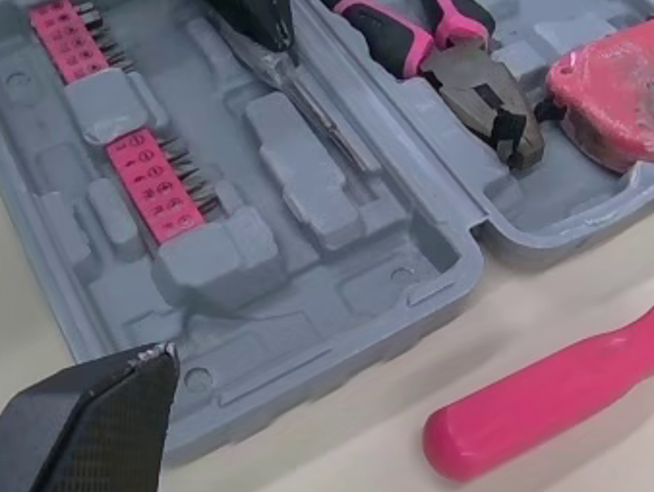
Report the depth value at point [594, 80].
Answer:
26.3 centimetres
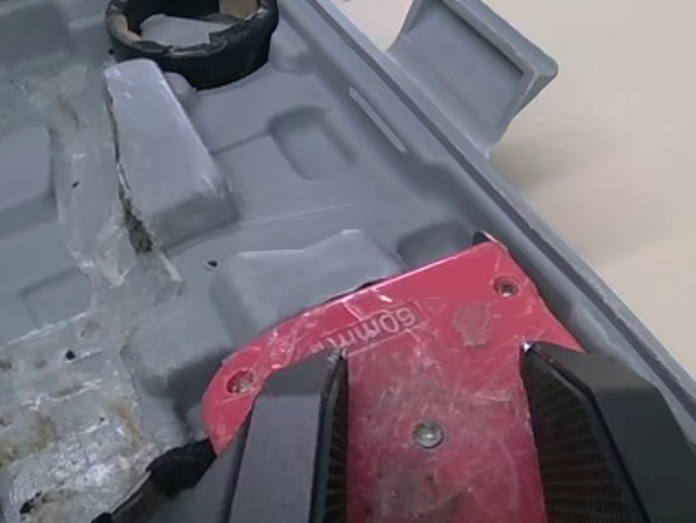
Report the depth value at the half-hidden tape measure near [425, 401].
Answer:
10.2 centimetres
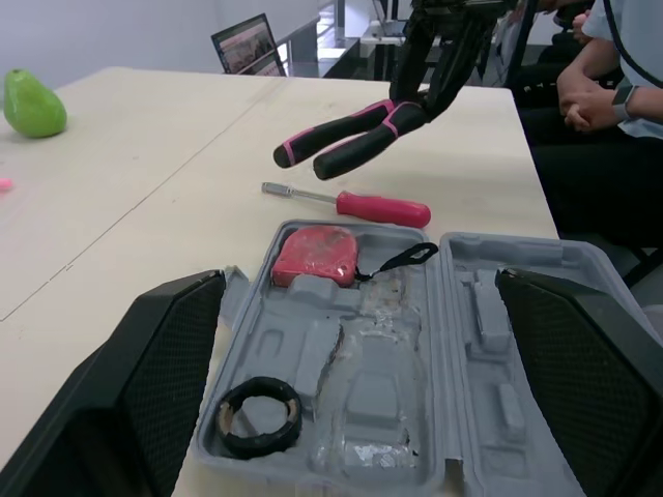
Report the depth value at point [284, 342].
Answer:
24.7 centimetres
